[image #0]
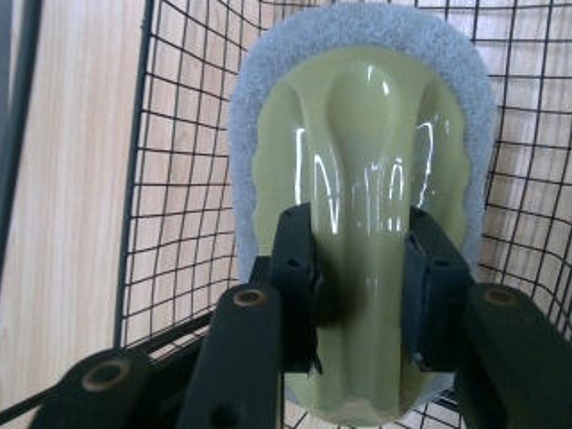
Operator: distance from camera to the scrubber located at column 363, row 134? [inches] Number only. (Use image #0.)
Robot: 3.4
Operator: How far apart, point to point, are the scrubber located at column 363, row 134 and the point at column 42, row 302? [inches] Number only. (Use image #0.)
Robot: 12.9
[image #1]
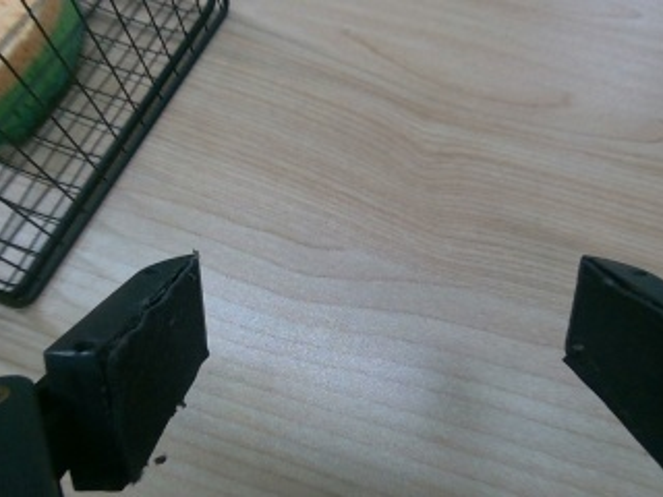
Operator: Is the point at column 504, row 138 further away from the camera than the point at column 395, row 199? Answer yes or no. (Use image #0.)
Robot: Yes.
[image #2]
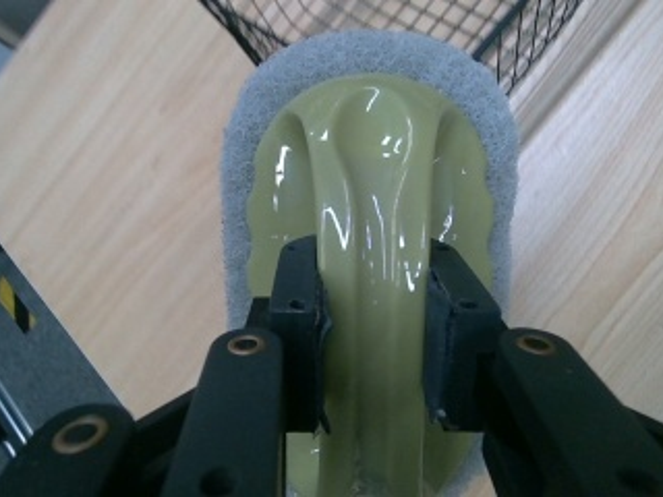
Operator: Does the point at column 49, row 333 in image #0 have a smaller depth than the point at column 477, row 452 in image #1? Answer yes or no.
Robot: No.
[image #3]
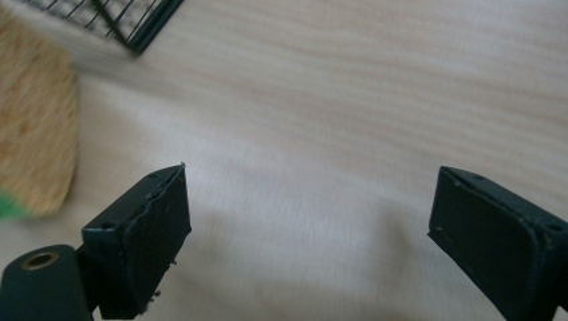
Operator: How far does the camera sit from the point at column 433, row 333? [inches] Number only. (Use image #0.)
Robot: 3.0
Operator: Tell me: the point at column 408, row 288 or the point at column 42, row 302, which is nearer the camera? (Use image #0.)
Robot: point at column 408, row 288
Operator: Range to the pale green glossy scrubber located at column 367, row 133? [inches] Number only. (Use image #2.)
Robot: 3.5
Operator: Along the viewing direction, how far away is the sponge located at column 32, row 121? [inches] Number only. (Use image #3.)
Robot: 4.4
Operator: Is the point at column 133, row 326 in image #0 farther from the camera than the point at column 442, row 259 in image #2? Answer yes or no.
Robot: Yes.
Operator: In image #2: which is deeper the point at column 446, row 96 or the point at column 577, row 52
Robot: point at column 577, row 52
